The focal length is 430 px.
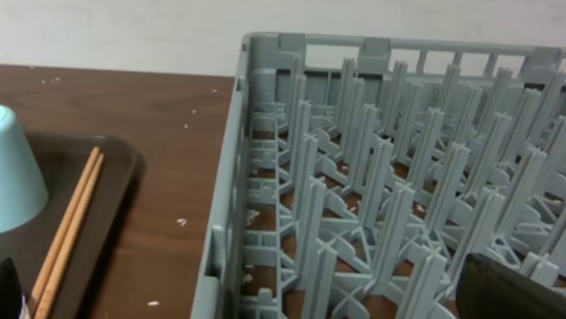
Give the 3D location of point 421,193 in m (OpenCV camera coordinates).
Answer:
(0.122, 0.029, 0.394)

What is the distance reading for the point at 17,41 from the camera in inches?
22.35

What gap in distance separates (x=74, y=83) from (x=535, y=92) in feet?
1.747

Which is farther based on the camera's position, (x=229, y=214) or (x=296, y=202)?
(x=296, y=202)

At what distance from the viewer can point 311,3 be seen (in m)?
0.550

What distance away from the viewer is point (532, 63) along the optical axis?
464mm

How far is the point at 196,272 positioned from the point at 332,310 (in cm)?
9.8

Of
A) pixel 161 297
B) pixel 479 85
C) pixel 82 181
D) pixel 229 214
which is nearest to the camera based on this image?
pixel 229 214

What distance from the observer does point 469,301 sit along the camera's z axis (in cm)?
8.4

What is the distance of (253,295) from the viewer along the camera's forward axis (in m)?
0.285

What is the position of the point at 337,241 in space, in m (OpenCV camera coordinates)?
(0.040, 0.061, 0.329)

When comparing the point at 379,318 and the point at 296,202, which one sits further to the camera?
the point at 296,202

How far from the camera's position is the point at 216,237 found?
0.203 meters

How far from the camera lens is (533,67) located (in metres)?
0.463

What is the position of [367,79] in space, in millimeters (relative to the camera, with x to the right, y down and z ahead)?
(93, -88, 479)

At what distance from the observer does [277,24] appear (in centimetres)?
56.4

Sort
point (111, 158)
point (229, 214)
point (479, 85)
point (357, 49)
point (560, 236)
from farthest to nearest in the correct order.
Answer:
point (357, 49)
point (479, 85)
point (111, 158)
point (560, 236)
point (229, 214)

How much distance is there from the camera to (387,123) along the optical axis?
474mm

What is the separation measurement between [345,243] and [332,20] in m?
0.341

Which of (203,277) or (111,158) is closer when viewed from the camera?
(203,277)

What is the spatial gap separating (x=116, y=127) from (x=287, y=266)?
0.890 feet

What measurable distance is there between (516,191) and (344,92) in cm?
19.8

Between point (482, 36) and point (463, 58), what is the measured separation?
9.4 cm
